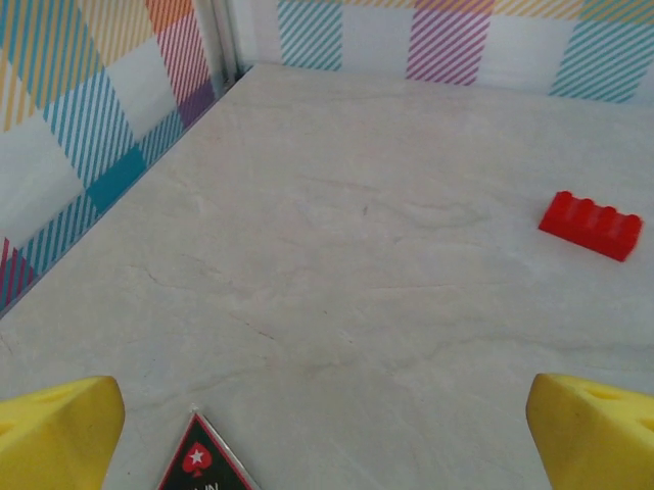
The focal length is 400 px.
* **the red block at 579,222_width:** 3 centimeters
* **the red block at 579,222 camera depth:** 30 centimeters
